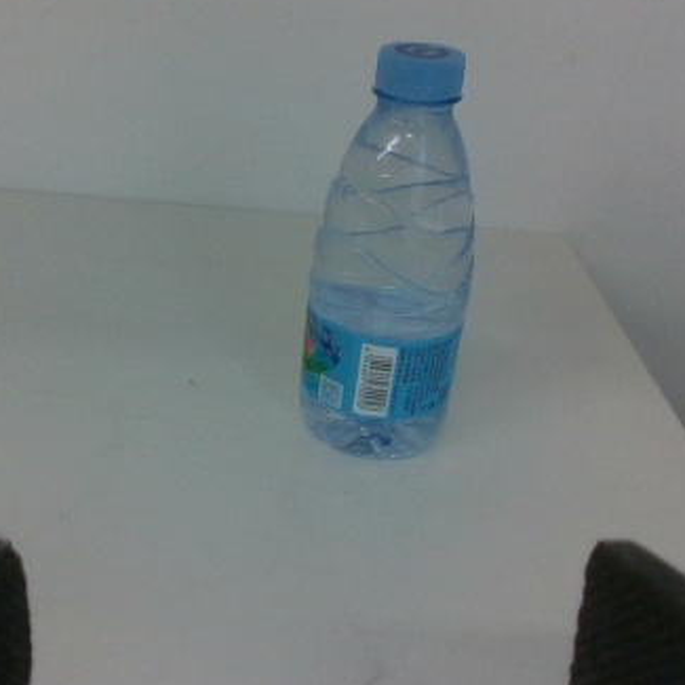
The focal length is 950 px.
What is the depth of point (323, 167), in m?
0.631
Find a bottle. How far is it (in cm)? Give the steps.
Location: (393, 266)
Endpoints: (365, 457), (423, 46)
Size in the image = √((423 − 365)² + (457 − 46)²) = 415 px
Actual size ≈ 16.9 cm
Distance = focal length × actual size / size in the image = 950 × 16.9 / 415 = 38.7 cm
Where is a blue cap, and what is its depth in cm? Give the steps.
Location: (420, 66)
Endpoints: (379, 66), (462, 78)
Size in the image = √((462 − 379)² + (78 − 66)²) = 84 px
Actual size ≈ 3.1 cm
Distance = focal length × actual size / size in the image = 950 × 3.1 / 84 = 35.1 cm
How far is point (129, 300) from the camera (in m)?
0.515
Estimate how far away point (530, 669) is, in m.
0.321
